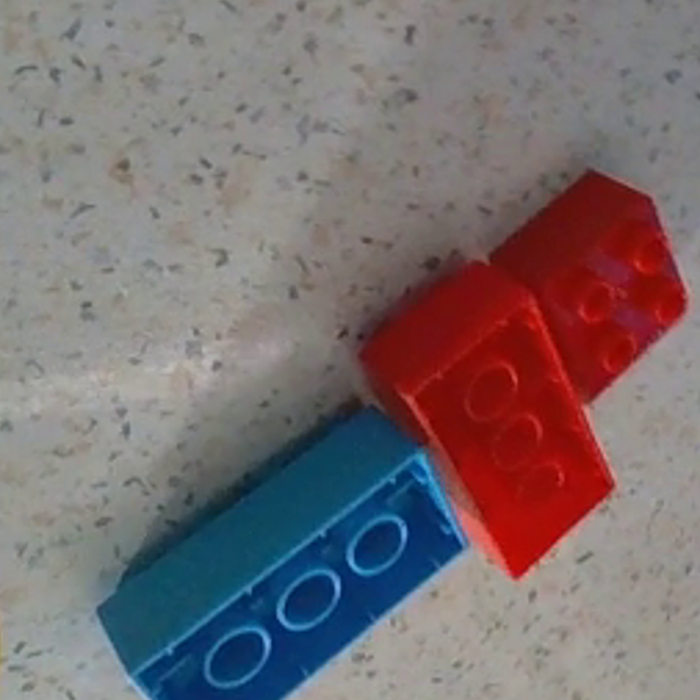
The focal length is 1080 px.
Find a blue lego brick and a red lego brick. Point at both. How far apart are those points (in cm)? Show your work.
Blue lego brick: pixel (280, 579), depth ≈ 19.8 cm
Red lego brick: pixel (466, 366), depth ≈ 20.5 cm
Offset in the image plane ≈ 5.1 cm
Depth offset = 20.5 - 19.8 = 0.7 cm
Total distance = √(offset in the image plane² + depth offset²) = √(5.1² + 0.7²) = 5.1 cm
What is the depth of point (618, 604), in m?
0.305
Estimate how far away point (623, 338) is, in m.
0.228
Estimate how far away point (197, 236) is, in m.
0.187
